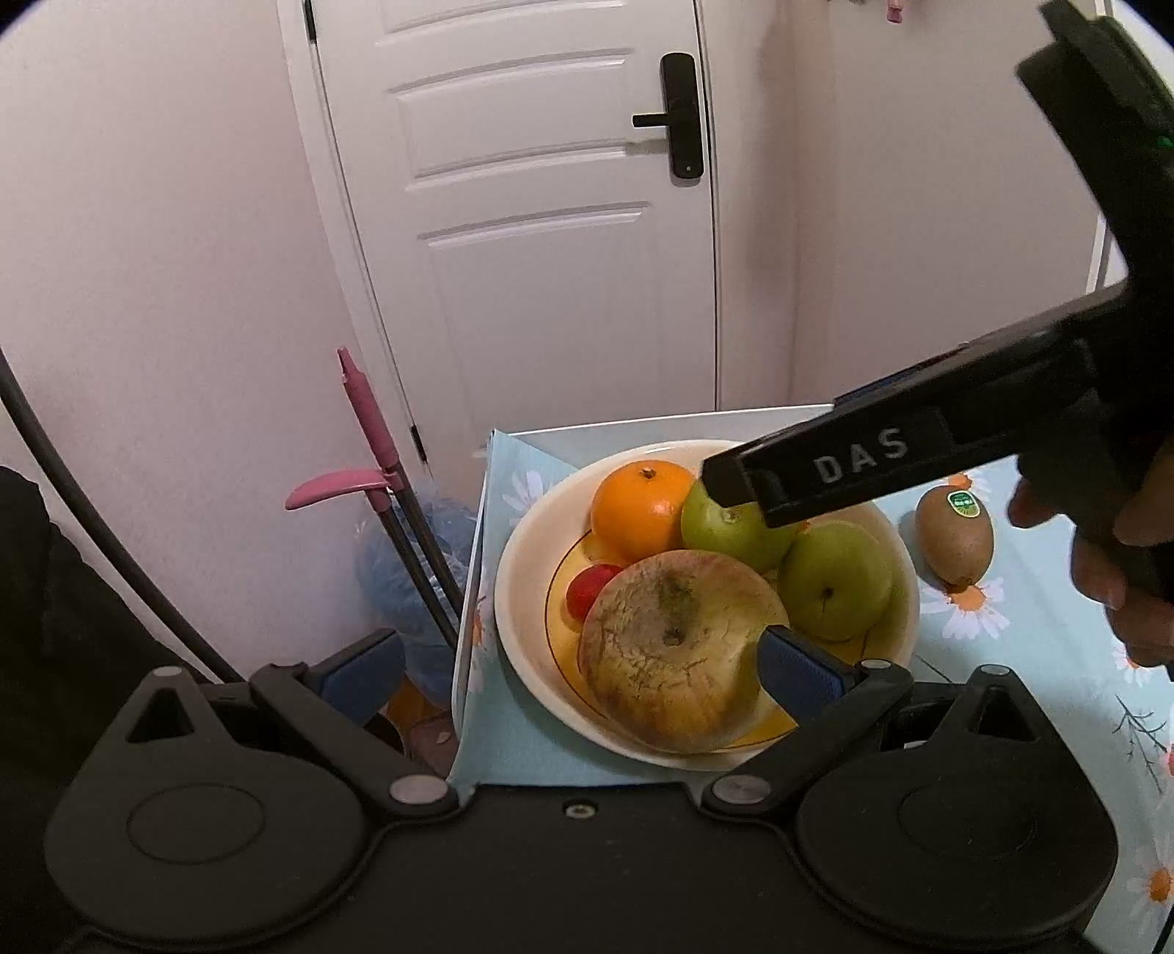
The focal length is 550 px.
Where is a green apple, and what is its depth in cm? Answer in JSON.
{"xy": [833, 574], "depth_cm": 21.2}
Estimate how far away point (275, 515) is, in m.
0.800
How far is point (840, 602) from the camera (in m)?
0.212
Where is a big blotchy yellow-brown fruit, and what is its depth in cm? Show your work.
Location: (670, 634)
Edge pixels: (647, 744), (707, 552)
Apparent span = √((707 - 647)² + (744 - 552)²) = 201 px
Real span ≈ 6.6 cm
Distance = focal length × real span / apparent span = 550 × 6.6 / 201 = 18.1 cm
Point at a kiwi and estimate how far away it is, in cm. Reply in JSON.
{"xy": [955, 534], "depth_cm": 24.3}
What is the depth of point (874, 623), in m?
0.217
